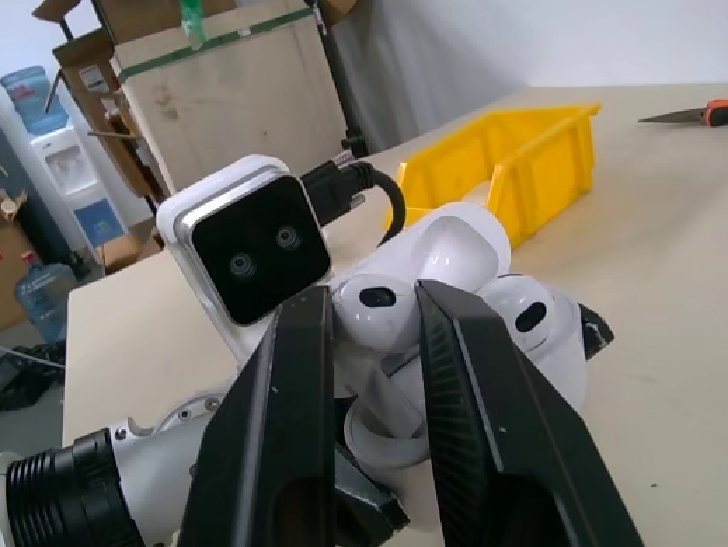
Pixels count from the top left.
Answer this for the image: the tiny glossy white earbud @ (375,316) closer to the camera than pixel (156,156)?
Yes
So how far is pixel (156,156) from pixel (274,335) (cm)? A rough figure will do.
~111 centimeters
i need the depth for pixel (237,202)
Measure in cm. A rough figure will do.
~18 centimeters
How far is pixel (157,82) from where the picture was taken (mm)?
~1025 millimeters
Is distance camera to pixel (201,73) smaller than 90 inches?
Yes
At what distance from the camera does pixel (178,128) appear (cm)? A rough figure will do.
~107 centimeters
